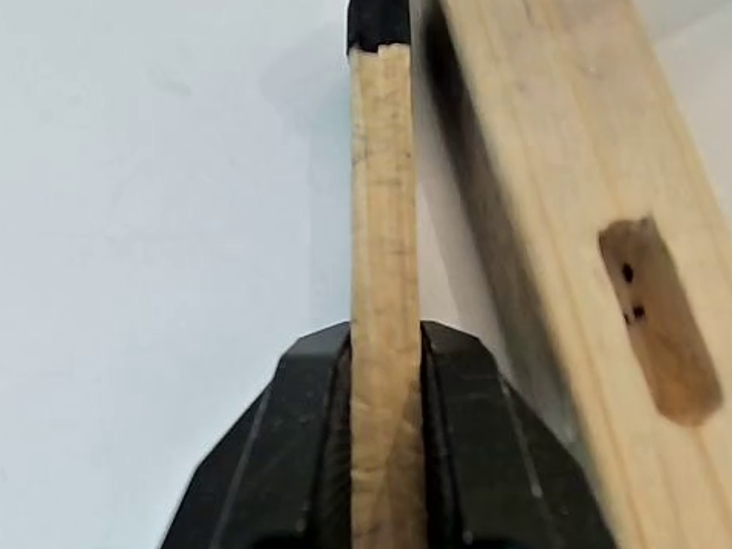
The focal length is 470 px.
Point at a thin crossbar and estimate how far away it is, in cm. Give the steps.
Pixel: (383, 238)
Edge pixels: (350, 287), (417, 284)
Span in pixels = sqrt((417 - 350)^2 + (287 - 284)^2) = 67 px
Actual span: about 1.1 cm
Depth = focal length * actual span / span in pixels = 470 * 1.1 / 67 = 7.7 cm
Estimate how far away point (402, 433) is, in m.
0.074
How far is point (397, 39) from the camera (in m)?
0.092
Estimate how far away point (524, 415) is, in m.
0.066
